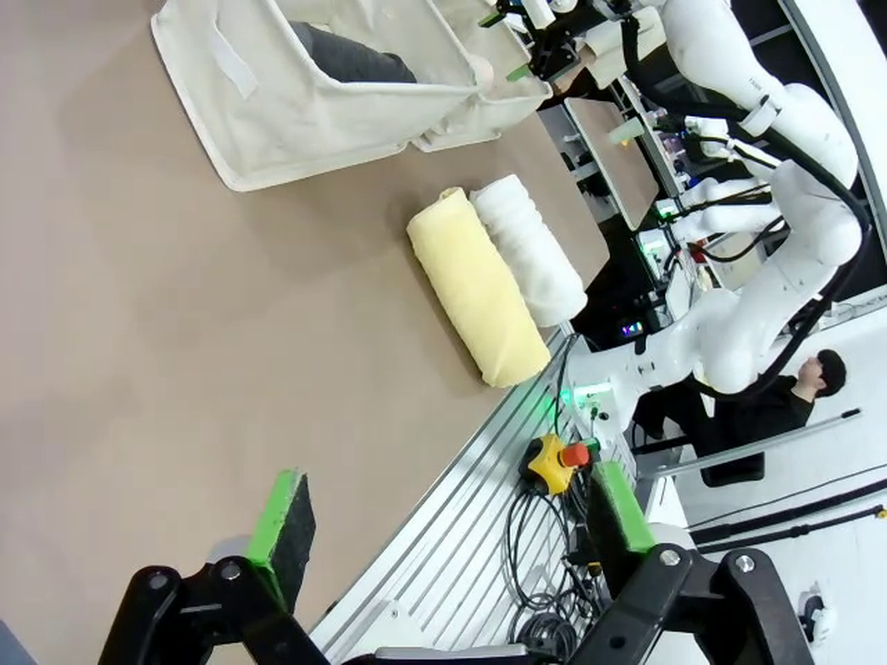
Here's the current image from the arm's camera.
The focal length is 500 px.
The real width of the pale yellow terry towel at column 476, row 287 is roughly 3 inches.
The straight-line distance between the dark grey towel at column 347, row 61 and the pale yellow terry towel at column 476, row 287 is 10 inches.
From the lens, the pale yellow terry towel at column 476, row 287 is about 20 inches away.
In the real world, the longest dimension of the pale yellow terry towel at column 476, row 287 is about 8 inches.
